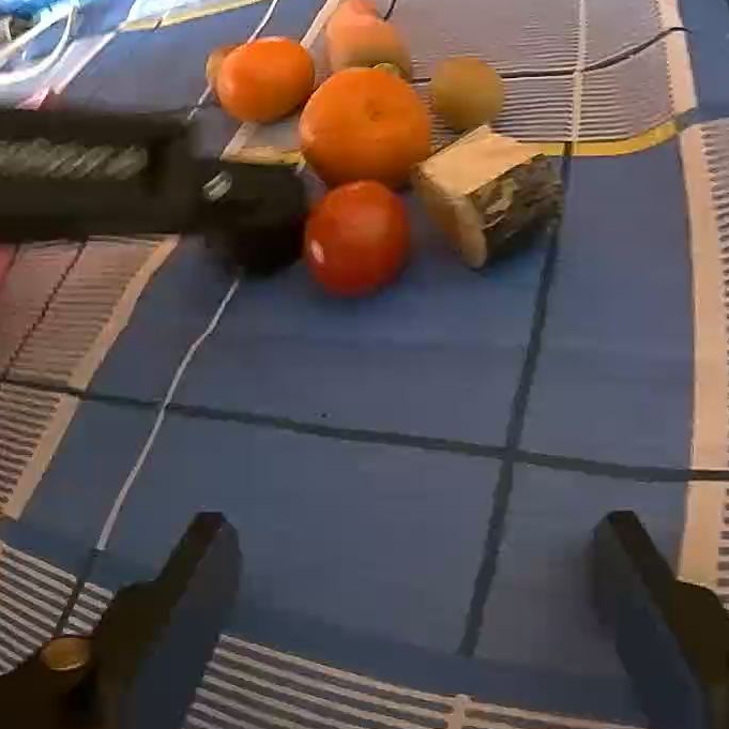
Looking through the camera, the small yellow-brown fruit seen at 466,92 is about 20.3cm away.
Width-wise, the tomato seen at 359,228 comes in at 2.7cm.
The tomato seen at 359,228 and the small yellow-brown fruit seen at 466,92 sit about 7.3cm from each other.
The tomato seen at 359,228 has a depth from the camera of 16.3cm.
